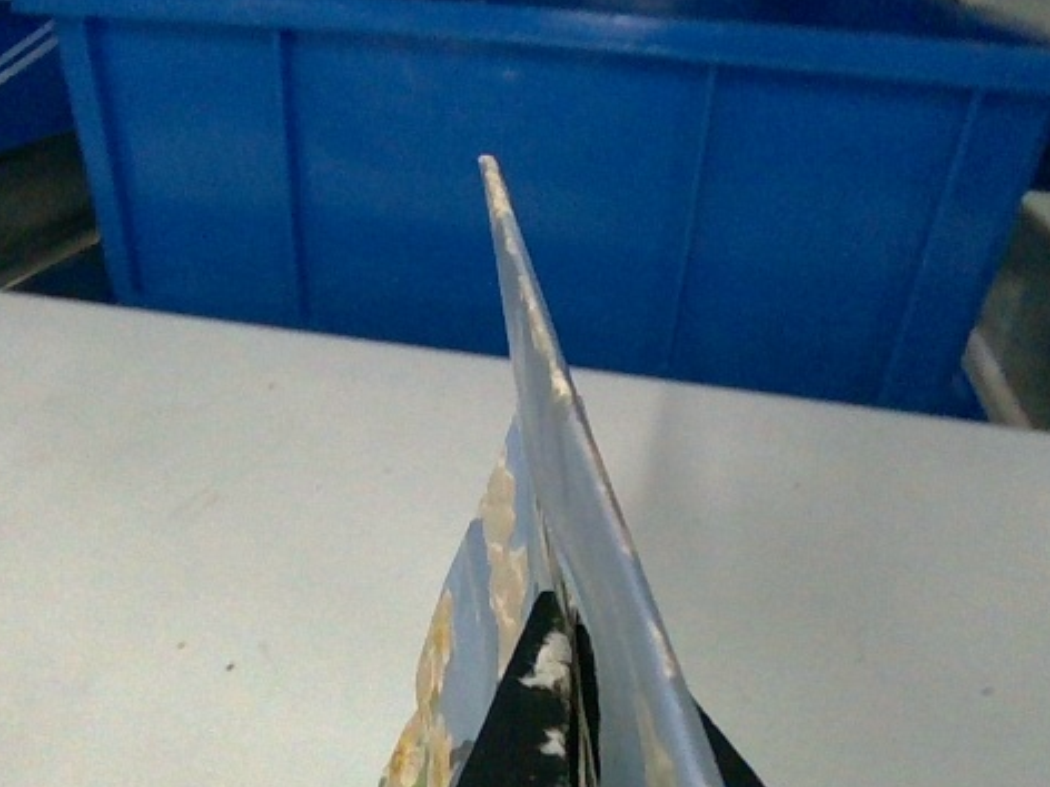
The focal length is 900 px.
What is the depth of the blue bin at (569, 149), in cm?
40.6
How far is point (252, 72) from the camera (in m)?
0.41
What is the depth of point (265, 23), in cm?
39.0
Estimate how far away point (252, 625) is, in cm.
28.0
